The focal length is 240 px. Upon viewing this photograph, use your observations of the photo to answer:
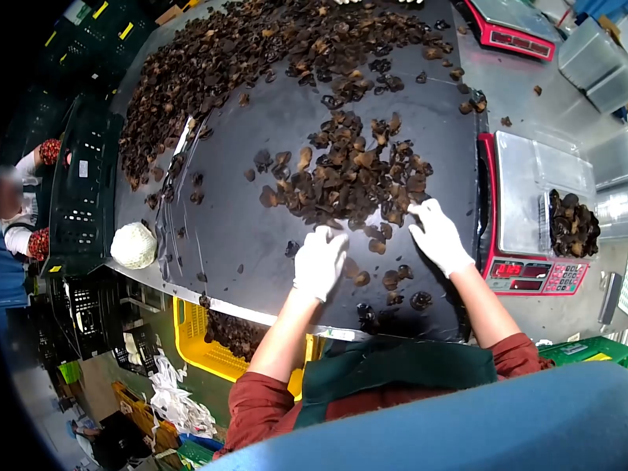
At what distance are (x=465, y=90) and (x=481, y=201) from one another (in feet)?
0.913

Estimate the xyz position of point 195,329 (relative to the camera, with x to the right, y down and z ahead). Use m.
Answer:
(-0.531, 0.391, 0.903)

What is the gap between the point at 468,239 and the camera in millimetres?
401

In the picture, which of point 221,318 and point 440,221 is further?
point 221,318

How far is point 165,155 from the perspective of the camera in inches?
22.64

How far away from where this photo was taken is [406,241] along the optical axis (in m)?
0.432

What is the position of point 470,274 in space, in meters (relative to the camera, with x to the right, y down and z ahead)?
(0.242, 0.062, 0.319)

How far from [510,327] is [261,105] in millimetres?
674

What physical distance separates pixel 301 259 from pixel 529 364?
0.389m

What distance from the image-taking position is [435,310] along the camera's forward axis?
1.338ft

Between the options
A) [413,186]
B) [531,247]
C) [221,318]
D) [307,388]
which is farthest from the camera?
[221,318]

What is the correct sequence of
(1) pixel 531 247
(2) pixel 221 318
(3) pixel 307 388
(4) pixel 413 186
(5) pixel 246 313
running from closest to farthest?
1. (3) pixel 307 388
2. (1) pixel 531 247
3. (4) pixel 413 186
4. (5) pixel 246 313
5. (2) pixel 221 318

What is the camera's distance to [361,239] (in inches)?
17.51

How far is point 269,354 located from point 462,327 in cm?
37.2

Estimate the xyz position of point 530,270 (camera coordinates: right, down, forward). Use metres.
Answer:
(0.397, 0.064, 0.311)

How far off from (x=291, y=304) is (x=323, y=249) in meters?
0.105

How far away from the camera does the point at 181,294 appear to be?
545mm

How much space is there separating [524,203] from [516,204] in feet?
0.066

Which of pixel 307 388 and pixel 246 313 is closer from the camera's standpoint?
pixel 307 388

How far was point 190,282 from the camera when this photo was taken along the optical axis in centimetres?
53.6

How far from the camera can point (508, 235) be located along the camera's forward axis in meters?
0.291

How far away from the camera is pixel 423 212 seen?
0.384 meters
